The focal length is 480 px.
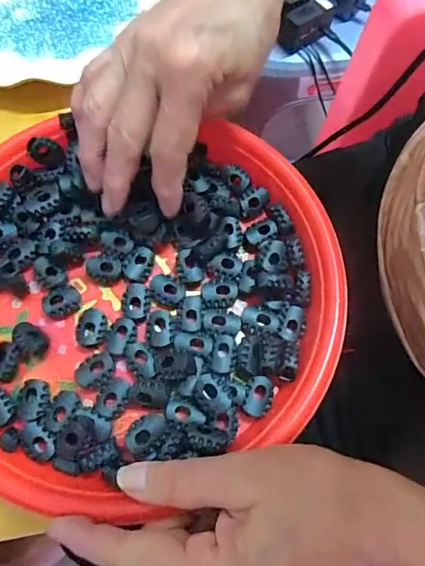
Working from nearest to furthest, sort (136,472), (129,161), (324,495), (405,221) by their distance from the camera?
(324,495) → (136,472) → (129,161) → (405,221)

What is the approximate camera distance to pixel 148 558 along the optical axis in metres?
0.199

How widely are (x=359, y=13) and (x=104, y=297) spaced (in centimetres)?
58.7

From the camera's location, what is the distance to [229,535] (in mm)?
203

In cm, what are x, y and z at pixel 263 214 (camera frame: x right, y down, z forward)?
(3.3, -4.4, 31.1)

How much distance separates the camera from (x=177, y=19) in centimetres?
22.7

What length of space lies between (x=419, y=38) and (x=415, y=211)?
0.175 m

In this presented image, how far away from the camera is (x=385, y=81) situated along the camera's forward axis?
43.5 centimetres

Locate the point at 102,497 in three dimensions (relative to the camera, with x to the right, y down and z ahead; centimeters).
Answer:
(-5.3, 10.3, 23.5)

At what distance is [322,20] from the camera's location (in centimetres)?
62.8

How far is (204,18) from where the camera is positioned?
22.9 cm

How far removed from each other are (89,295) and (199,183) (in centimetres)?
9.6

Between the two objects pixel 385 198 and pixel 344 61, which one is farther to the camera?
pixel 344 61

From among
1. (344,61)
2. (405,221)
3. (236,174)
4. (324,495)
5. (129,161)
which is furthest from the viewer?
(344,61)

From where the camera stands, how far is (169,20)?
23.0 cm

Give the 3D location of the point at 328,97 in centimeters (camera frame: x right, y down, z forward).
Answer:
(16.5, -26.3, 67.5)

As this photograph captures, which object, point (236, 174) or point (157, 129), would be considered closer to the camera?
point (157, 129)

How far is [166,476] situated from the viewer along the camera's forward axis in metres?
0.226

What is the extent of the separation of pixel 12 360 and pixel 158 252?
0.341 feet

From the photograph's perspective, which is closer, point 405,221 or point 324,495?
point 324,495

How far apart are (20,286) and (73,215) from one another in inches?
2.13

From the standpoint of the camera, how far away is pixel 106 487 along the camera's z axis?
0.240 metres

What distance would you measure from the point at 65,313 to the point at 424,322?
0.245 meters
